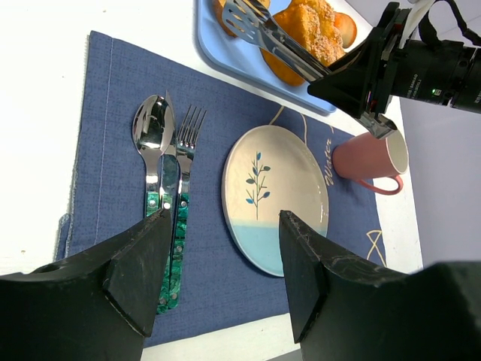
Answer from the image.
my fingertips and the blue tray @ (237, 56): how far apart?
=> approx 330 millimeters
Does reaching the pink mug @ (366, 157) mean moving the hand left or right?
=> Right, as far as I can tell.
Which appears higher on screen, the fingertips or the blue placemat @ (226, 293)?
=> The fingertips are higher in the picture.
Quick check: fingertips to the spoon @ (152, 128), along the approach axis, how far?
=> Approx. 146 millimeters.
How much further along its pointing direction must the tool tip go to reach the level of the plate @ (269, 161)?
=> Around 202 millimeters to go.
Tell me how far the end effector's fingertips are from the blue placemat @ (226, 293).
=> The gap is 213 millimeters.
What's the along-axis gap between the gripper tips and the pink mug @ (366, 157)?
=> Around 253 millimeters forward.
